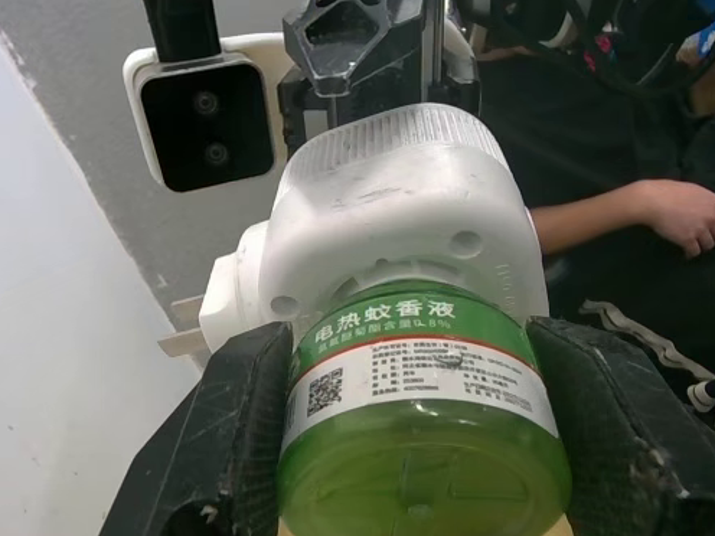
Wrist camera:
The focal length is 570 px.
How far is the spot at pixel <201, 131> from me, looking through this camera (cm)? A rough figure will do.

Estimated at 18 cm.

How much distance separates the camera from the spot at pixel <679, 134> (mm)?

Looks like 913 mm.

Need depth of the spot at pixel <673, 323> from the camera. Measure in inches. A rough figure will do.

Roughly 33 in from the viewpoint.

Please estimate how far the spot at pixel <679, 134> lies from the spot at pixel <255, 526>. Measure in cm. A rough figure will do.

~103 cm

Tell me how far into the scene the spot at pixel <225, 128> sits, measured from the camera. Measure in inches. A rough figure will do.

Approximately 7 in.

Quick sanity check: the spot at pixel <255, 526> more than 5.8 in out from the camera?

Nope

